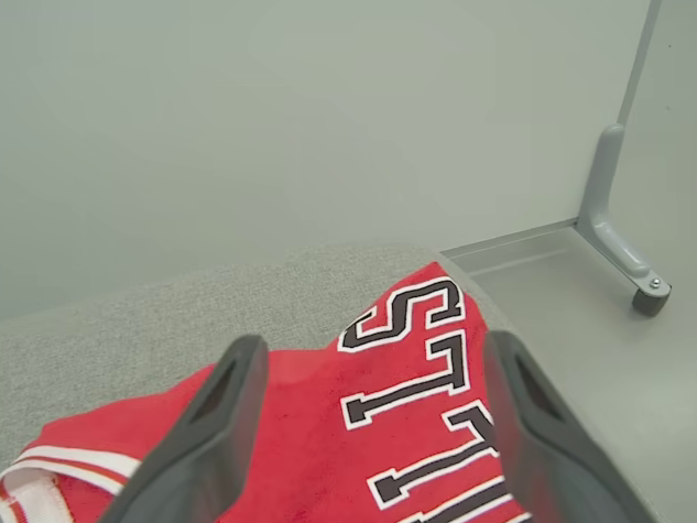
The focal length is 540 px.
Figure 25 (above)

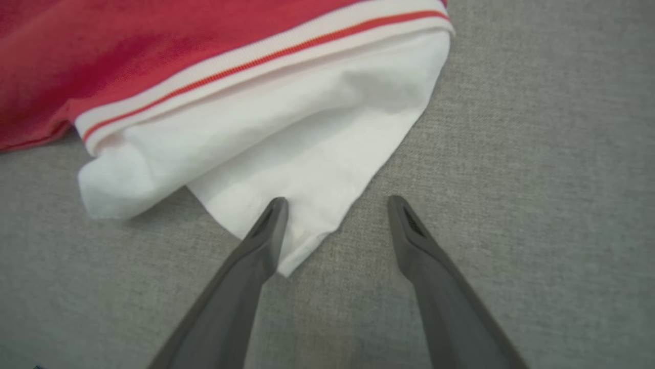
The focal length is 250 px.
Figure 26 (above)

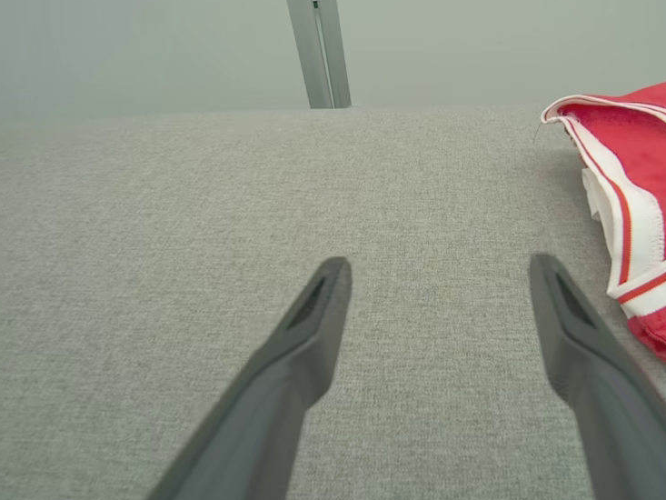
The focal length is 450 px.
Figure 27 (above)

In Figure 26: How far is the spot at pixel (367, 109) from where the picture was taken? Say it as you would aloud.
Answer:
One hundred four millimetres
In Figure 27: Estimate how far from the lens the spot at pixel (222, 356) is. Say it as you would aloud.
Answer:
Two hundred twenty-three millimetres
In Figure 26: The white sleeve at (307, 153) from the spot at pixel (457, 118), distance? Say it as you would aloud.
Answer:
Sixty-four millimetres
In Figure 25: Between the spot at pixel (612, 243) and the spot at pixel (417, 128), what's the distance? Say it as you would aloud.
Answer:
Four hundred eighty-one millimetres
